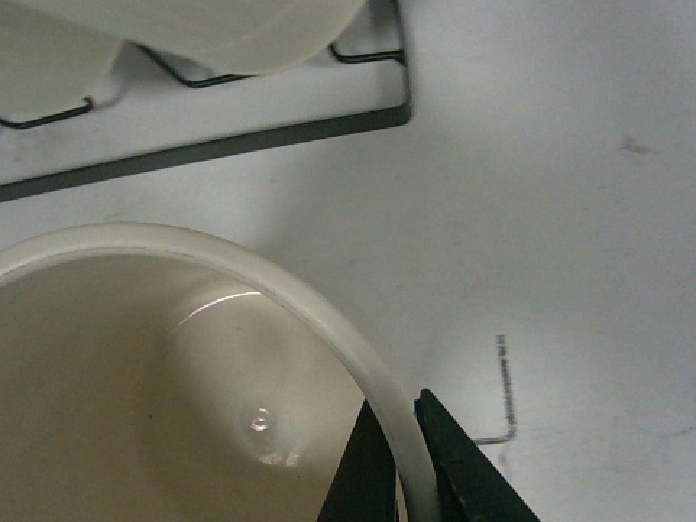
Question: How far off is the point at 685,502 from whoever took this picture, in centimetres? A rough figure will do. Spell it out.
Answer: Eighteen centimetres.

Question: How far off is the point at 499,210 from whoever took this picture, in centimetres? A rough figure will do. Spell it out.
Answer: Twenty-one centimetres.

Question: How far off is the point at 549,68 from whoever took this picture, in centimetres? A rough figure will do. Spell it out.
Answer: Twenty-two centimetres.

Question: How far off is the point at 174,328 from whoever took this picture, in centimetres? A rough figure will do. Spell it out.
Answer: Sixteen centimetres.

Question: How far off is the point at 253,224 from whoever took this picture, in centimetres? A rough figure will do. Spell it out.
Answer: Twenty-three centimetres.

